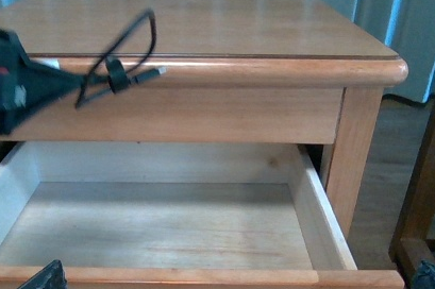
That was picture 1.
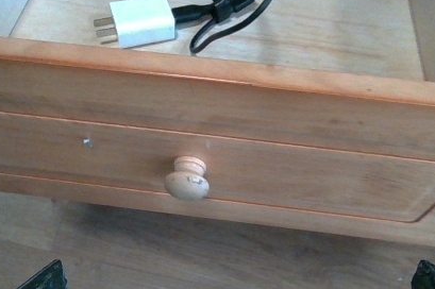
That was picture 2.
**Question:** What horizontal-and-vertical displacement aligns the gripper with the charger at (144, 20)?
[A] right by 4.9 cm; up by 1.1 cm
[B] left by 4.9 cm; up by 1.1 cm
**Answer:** B

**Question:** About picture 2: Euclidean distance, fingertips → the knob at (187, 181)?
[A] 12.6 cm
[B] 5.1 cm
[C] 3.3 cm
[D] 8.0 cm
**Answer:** A

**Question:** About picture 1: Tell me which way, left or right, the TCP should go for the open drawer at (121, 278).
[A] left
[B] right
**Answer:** A

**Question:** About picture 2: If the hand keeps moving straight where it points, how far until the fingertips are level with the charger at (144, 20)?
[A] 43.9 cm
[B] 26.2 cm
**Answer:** B

